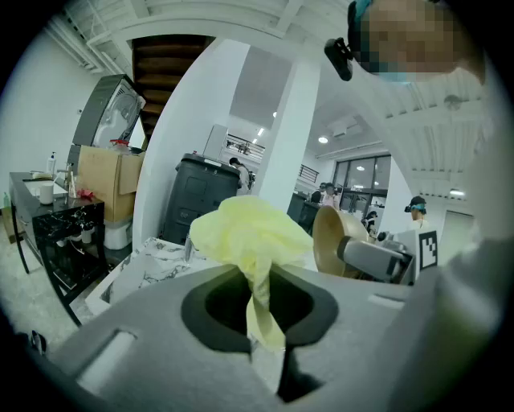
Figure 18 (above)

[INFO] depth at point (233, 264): 0.08 m
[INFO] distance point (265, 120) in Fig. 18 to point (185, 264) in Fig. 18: 6.45 m
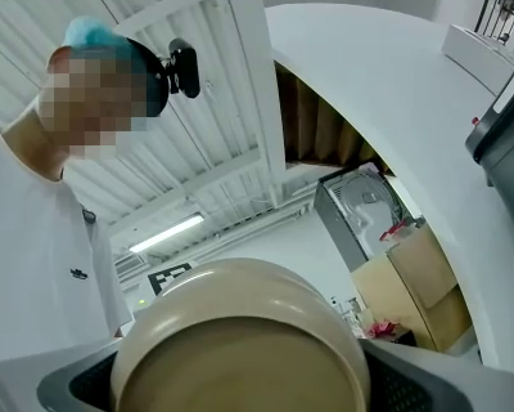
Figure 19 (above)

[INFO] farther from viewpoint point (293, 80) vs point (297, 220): point (297, 220)
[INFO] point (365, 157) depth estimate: 2.19 m
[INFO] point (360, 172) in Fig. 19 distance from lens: 1.66 m
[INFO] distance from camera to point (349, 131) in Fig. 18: 3.99 m
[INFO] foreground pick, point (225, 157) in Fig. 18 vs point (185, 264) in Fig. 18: point (185, 264) in Fig. 18
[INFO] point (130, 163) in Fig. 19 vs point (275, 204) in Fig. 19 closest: point (130, 163) in Fig. 19
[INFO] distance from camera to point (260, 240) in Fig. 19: 3.54 m
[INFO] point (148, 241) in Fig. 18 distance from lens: 0.46 m
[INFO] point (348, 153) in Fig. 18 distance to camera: 4.82 m
